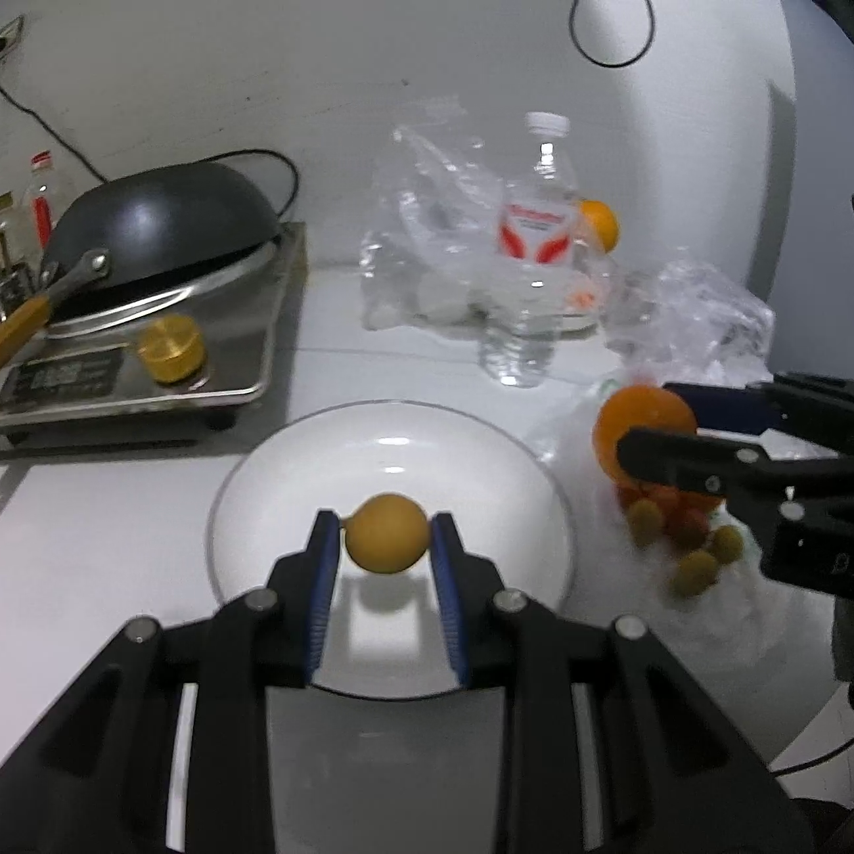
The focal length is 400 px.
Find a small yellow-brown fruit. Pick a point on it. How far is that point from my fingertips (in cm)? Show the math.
Where the fingertips would meet: pixel (381, 529), depth ≈ 13.1 cm
Small yellow-brown fruit: pixel (385, 535), depth ≈ 10.8 cm
Forward = object depth − fingertip depth = 10.8 − 13.1 = -2.3 cm
Right of the fingertips ≈ 0.1 cm
Down from the fingertips ≈ -0.4 cm
Total distance = √(forward² + right² + down²) = √((-2.3)² + 0.1² + (-0.4)²) = 2.3 cm
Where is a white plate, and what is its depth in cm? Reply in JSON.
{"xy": [455, 464], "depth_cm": 24.0}
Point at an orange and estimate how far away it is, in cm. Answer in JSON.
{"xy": [598, 215], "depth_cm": 46.0}
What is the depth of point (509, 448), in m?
0.225
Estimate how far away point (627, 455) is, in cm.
11.7
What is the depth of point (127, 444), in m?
0.268
